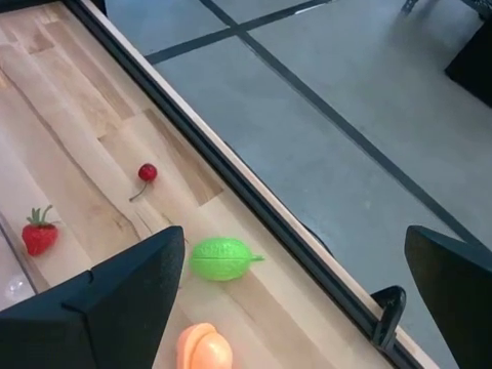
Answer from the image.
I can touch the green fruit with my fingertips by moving 6.7 centimetres to the left, 14.9 centimetres down and 21.3 centimetres forward.
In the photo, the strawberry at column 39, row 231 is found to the left of the gripper.
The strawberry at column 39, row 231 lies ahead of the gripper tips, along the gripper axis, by 21.0 centimetres.
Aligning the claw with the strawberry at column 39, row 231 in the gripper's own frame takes 25.5 centimetres to the left and 11.2 centimetres down.
